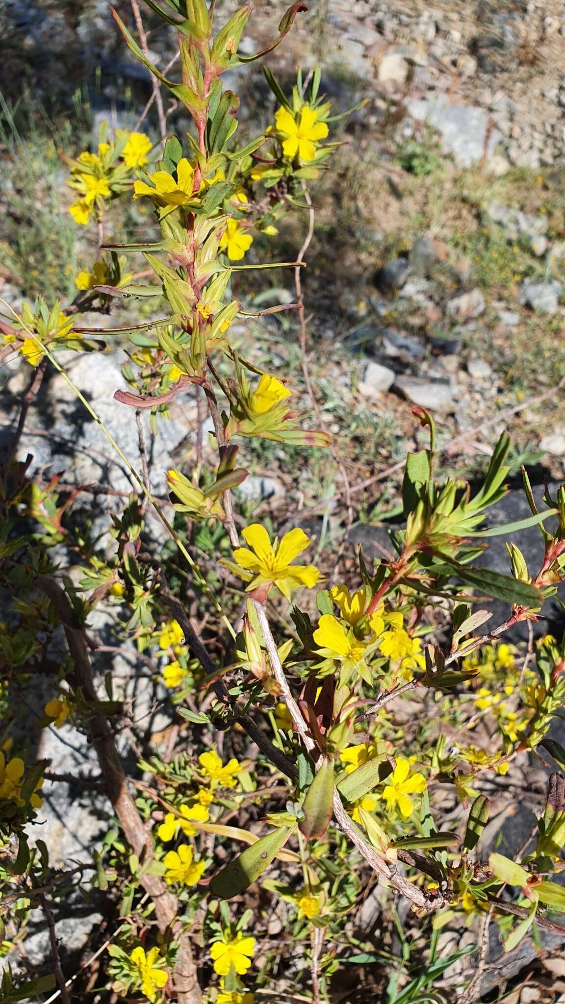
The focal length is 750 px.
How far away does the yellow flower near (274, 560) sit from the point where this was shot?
Approximately 253 mm.
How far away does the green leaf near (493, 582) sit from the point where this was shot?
Approximately 220 mm.
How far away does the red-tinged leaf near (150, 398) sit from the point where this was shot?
Approximately 265 mm.
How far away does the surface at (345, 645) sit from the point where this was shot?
Approximately 260 mm.
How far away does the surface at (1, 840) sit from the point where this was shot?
Approximately 323 mm.
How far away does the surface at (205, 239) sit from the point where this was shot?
Approximately 272 mm.
